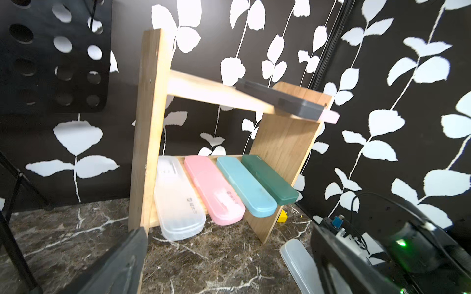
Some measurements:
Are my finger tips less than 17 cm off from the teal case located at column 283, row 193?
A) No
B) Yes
A
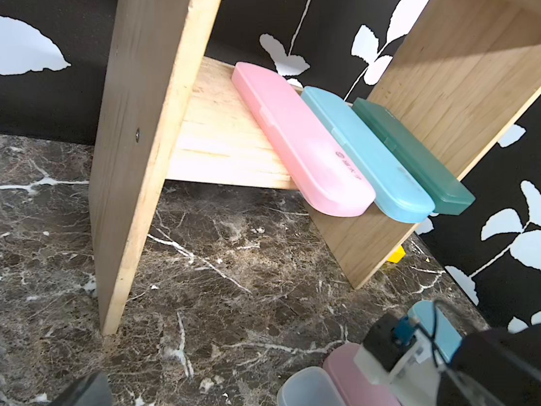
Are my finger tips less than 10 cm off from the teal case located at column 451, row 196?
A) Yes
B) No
B
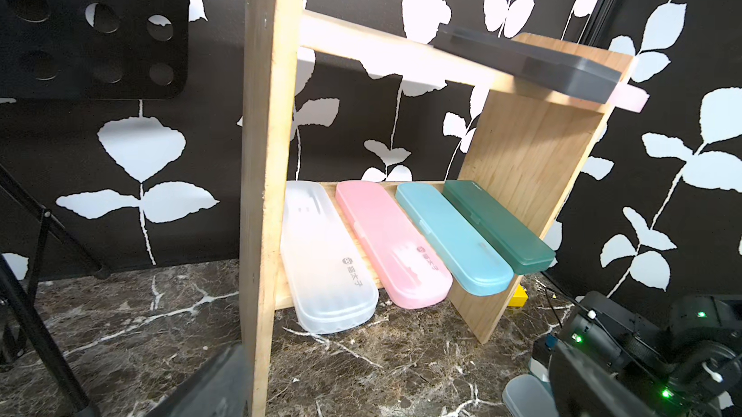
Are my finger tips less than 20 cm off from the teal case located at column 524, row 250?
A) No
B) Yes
A
